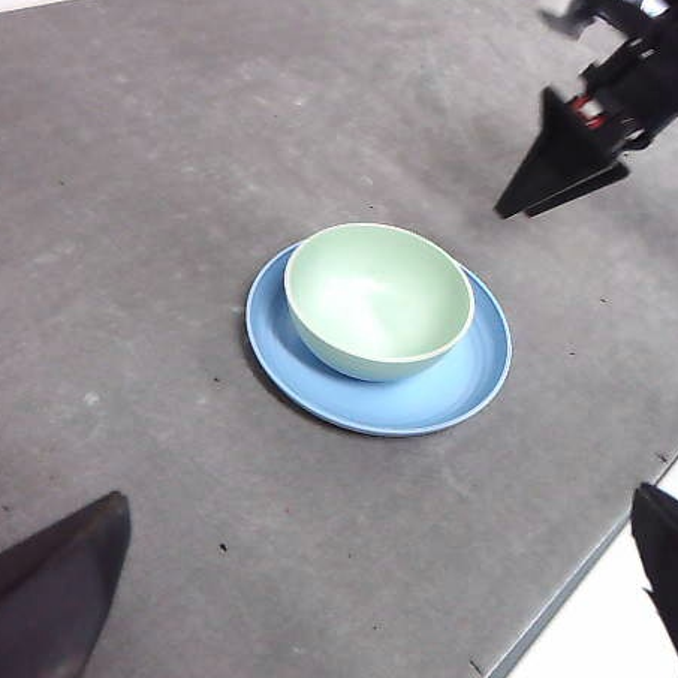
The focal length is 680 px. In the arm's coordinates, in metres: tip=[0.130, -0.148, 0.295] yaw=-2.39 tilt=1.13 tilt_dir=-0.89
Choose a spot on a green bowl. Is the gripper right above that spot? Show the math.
Green bowl: pixel (377, 297)
Spot straight below the gripper: below the image
Error right in the image ≈ 0.034 m
Error up in the image ≈ 0.344 m
Image right, in the arm's axes = (cos(yaw), sin(yaw)) = (cos(-2.39), sin(-2.39)) = (-0.731, -0.683)
Image up, in the arm's axes = (-sin(yaw), cos(yaw)) = (0.683, -0.731)
Move = error right × image right + error up × image up = 0.034 × (-0.731, -0.683) + 0.344 × (0.683, -0.731) = (0.210, -0.275) m
Target = tip + move = (0.130, -0.148) + (0.210, -0.275) = (0.340, -0.423) m
Distance to move = √(0.210² + (-0.275)²) = 0.346 m
Lined up (within 0.02 m)? 0.346 ≥ 0.02, so no
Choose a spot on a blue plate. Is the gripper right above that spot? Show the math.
Blue plate: pixel (451, 391)
Spot straight below the gripper: below the image
Error right in the image ≈ 0.090 m
Error up in the image ≈ 0.257 m
Image right, in the arm's axes = (cos(yaw), sin(yaw)) = (cos(-2.39), sin(-2.39)) = (-0.731, -0.683)
Image up, in the arm's axes = (-sin(yaw), cos(yaw)) = (0.683, -0.731)
Move = error right × image right + error up × image up = 0.090 × (-0.731, -0.683) + 0.257 × (0.683, -0.731) = (0.110, -0.249) m
Target = tip + move = (0.130, -0.148) + (0.110, -0.249) = (0.240, -0.397) m
Distance to move = √(0.110² + (-0.249)²) = 0.272 m
Lined up (within 0.02 m)? 0.272 ≥ 0.02, so no
